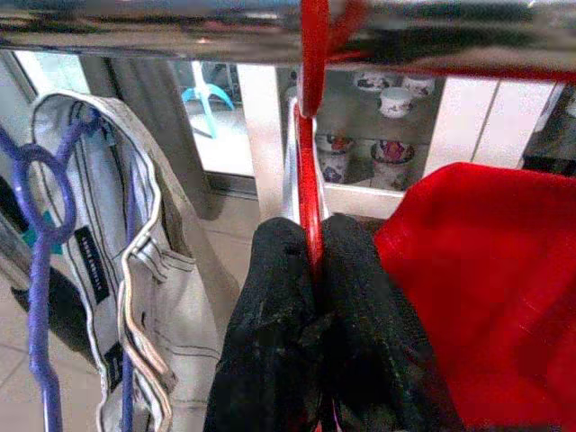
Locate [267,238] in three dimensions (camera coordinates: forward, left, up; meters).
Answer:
(0.082, 0.006, -0.006)

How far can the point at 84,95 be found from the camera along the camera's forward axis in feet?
0.686

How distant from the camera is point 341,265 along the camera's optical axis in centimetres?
7.1

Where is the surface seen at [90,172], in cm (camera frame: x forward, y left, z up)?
(23.4, 13.2, 2.4)

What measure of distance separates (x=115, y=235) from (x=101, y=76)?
30.16 inches

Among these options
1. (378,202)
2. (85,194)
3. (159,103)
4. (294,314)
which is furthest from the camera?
(159,103)

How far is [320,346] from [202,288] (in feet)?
0.563

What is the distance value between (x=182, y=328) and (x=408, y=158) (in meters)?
0.610

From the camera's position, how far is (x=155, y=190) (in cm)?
21.2

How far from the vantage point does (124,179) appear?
251mm

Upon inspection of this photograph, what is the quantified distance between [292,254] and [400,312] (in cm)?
2.5

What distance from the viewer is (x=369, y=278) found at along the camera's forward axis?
0.067 metres

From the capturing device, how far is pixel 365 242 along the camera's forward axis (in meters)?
0.080

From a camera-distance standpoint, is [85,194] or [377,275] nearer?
[377,275]

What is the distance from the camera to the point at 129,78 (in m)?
0.871

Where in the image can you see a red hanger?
(307,171)

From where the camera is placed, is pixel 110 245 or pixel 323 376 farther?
pixel 110 245

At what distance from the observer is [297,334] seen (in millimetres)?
61
